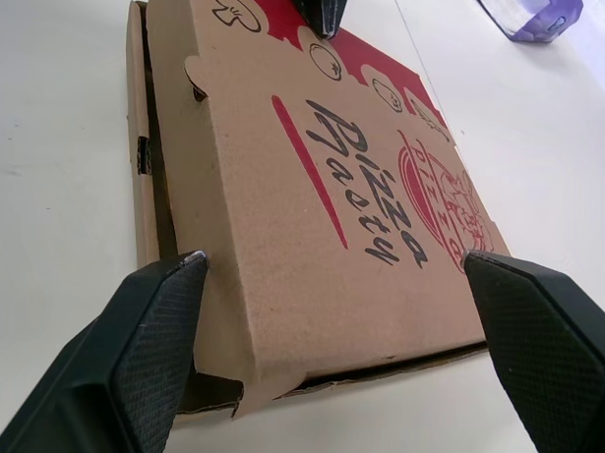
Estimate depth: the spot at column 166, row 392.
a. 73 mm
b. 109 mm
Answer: a. 73 mm
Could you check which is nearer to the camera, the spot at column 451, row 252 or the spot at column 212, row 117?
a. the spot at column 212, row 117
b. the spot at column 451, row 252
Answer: a. the spot at column 212, row 117
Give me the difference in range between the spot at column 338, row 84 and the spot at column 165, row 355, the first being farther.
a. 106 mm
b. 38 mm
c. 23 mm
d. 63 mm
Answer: a. 106 mm
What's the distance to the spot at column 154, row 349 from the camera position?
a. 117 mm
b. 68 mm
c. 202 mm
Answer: b. 68 mm
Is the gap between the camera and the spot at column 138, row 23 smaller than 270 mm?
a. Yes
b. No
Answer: a. Yes
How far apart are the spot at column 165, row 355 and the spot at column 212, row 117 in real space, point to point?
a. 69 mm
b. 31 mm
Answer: a. 69 mm
